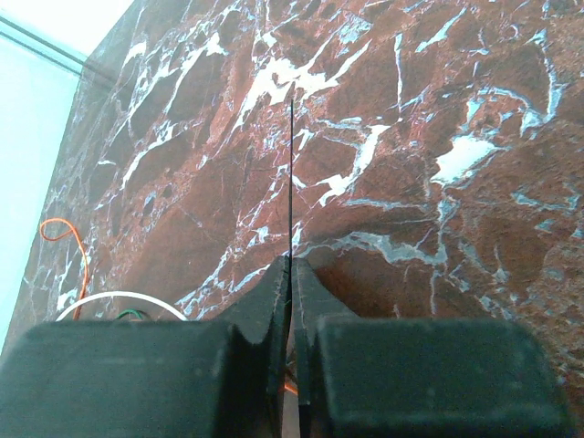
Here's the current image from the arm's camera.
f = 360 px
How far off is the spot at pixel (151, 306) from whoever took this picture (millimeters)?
Roughly 232 mm from the viewpoint.
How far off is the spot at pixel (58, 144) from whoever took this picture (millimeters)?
Roughly 599 mm from the viewpoint.
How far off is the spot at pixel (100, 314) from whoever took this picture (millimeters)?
Roughly 281 mm from the viewpoint.
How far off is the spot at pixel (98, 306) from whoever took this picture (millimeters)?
Roughly 289 mm from the viewpoint.
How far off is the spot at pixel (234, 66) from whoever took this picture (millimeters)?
Roughly 244 mm from the viewpoint.
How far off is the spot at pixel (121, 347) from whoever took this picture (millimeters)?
Roughly 32 mm from the viewpoint.
